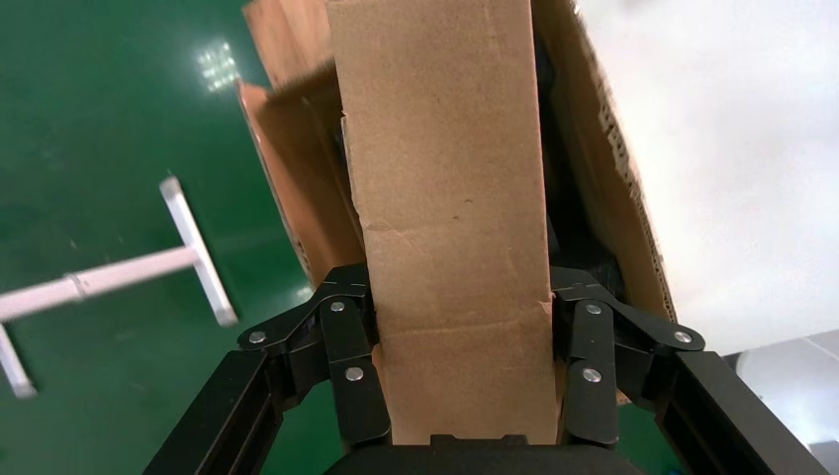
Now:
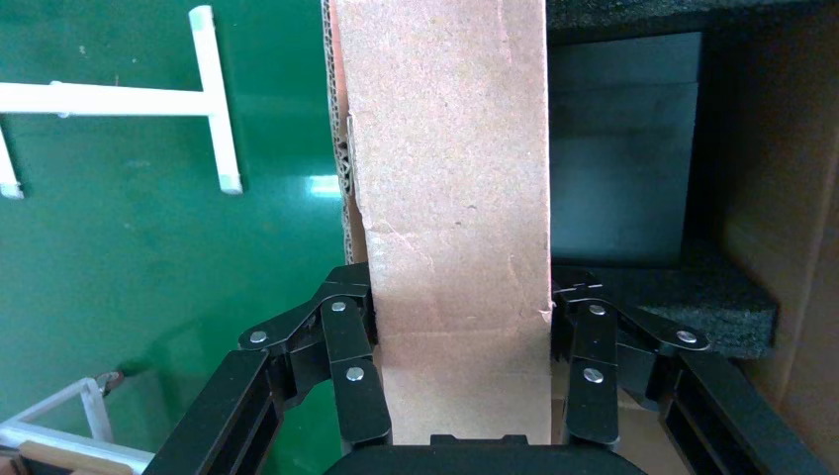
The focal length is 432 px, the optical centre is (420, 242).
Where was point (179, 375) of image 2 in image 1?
out of view
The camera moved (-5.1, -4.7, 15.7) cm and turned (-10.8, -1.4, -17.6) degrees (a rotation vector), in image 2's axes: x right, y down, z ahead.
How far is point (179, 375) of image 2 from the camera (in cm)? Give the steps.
In image 1: out of view, so can't triangulate
Estimated depth ≈ 172.4 cm
